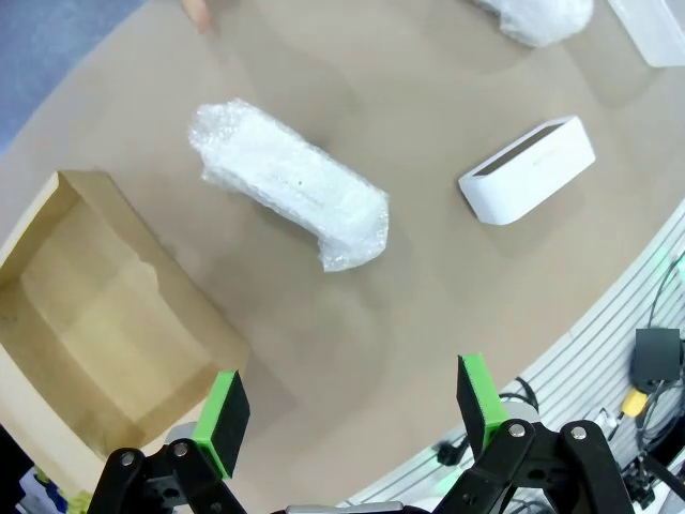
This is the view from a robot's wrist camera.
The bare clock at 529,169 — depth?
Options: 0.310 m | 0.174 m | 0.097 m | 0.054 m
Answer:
0.310 m
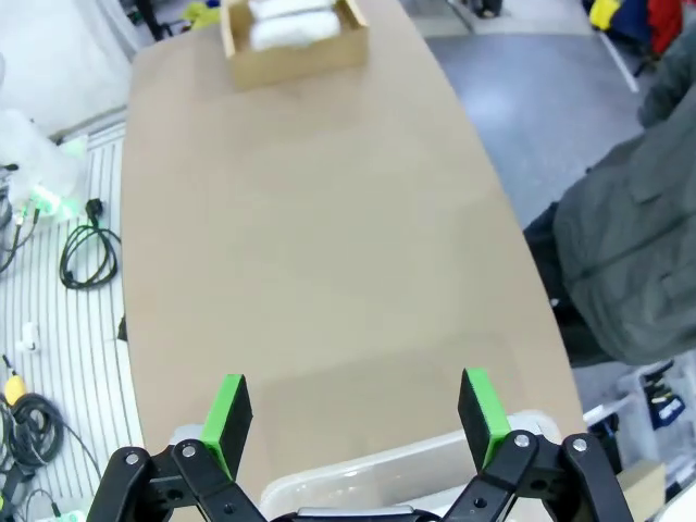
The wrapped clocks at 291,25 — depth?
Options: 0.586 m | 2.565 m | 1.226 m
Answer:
0.586 m
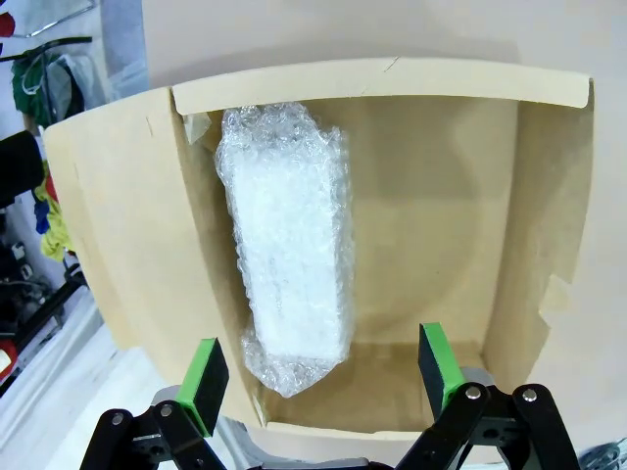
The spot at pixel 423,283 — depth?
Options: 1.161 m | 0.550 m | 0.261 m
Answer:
0.261 m
